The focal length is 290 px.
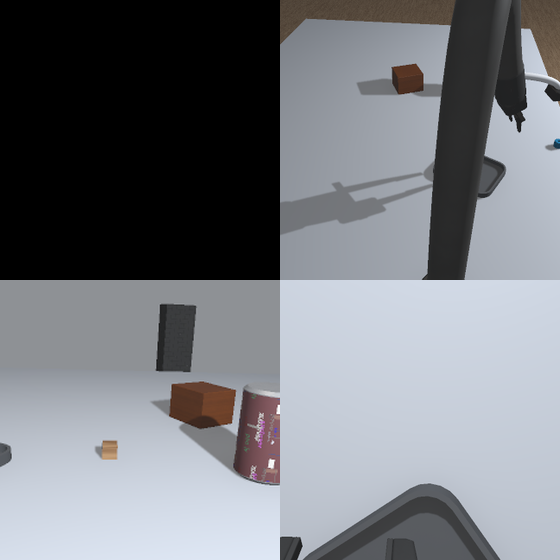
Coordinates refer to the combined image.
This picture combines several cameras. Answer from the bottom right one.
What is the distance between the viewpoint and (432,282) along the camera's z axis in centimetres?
19.8

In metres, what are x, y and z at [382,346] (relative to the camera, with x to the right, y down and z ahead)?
(-0.027, -0.052, 0.208)

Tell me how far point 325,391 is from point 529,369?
146 mm

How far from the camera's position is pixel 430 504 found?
213 mm

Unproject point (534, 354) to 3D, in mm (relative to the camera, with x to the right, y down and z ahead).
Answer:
(75, -43, 195)

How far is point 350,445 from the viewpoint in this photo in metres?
0.220

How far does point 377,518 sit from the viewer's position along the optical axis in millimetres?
208

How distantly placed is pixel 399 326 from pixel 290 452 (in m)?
0.129

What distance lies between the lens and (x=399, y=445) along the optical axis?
0.214m

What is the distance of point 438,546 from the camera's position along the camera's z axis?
0.707 feet

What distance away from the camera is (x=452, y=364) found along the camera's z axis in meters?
0.203

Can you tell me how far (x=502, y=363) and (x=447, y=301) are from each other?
0.183 feet

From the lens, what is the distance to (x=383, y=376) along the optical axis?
21.0 centimetres

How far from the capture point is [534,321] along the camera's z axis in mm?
192

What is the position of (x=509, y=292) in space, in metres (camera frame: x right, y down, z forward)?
(0.058, -0.083, 0.192)

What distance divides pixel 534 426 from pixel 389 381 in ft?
0.342
